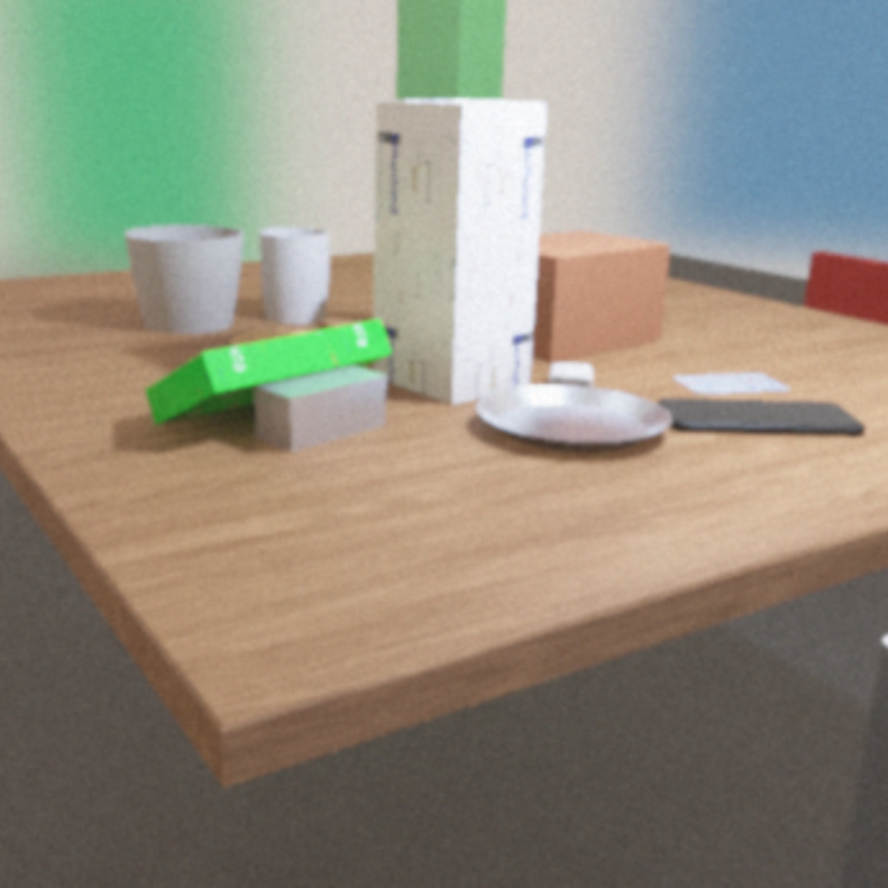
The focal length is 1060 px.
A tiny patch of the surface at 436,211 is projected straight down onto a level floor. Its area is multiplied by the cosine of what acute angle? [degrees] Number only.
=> 90
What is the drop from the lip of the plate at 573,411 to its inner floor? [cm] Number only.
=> 1
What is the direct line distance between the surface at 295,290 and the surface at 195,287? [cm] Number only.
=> 11
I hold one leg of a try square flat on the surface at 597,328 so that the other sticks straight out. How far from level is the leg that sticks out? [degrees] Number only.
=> 0
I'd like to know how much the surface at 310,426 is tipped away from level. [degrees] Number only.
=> 90
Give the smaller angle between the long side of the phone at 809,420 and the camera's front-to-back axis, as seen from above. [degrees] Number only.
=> 88
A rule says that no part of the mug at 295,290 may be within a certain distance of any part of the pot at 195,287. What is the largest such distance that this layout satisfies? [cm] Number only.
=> 2
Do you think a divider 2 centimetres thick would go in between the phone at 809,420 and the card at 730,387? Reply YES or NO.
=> YES
